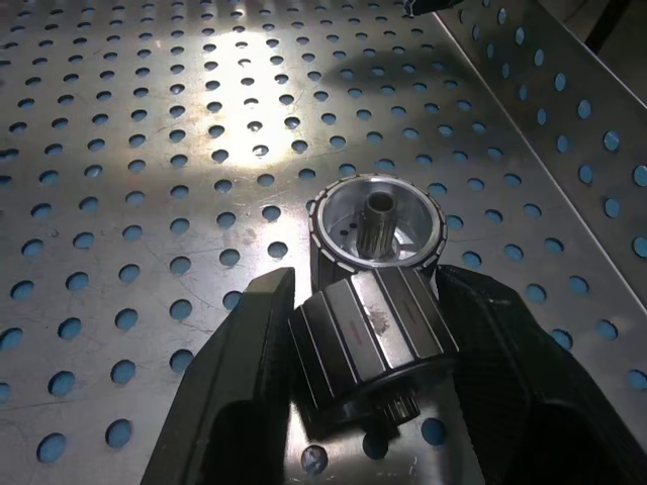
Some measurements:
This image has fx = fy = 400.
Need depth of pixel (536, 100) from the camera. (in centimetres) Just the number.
16.7
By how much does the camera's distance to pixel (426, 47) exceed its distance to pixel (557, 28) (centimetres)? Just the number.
5.7
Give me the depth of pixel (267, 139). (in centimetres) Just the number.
16.4
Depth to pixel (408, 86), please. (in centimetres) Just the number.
19.1
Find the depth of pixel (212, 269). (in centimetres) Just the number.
12.8
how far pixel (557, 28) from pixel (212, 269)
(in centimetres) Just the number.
16.6
